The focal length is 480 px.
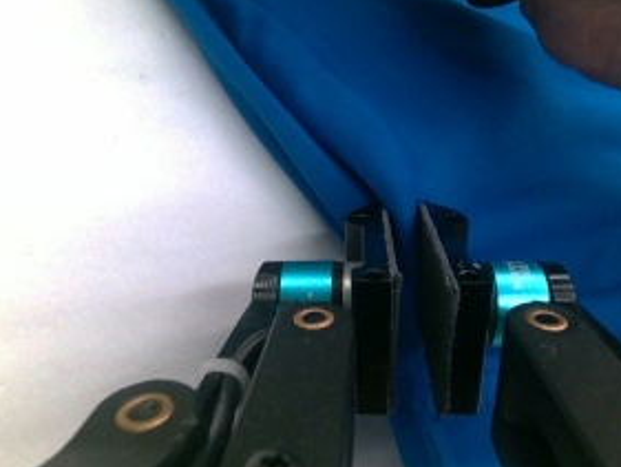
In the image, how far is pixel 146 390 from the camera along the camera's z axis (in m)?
0.063

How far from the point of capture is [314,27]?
135 mm

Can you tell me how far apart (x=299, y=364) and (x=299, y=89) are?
7.1 centimetres

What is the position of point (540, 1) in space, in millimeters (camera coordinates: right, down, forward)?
(64, -65, 128)

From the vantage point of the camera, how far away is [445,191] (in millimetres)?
121

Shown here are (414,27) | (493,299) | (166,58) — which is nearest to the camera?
(493,299)

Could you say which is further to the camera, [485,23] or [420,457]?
[485,23]

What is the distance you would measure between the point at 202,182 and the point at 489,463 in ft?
0.285

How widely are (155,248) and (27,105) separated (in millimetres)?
44

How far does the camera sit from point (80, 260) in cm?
9.9

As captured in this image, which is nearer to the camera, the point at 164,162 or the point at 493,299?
the point at 493,299

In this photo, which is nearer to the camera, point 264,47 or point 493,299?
point 493,299

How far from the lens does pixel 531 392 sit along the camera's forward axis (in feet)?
0.206

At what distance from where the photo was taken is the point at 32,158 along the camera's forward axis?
0.349ft

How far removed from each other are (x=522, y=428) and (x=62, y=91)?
118 millimetres

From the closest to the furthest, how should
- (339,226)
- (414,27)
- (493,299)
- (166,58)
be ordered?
(493,299)
(339,226)
(166,58)
(414,27)

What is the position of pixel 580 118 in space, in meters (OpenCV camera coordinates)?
(0.097, -0.042, 0.164)

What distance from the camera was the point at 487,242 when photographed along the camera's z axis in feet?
0.394

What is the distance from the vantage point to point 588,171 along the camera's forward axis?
0.501ft

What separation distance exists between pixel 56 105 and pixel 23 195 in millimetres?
24

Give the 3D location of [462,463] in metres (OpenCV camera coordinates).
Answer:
(0.030, 0.046, 0.091)

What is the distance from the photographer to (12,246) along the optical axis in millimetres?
97

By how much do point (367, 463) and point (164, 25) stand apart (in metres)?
0.120
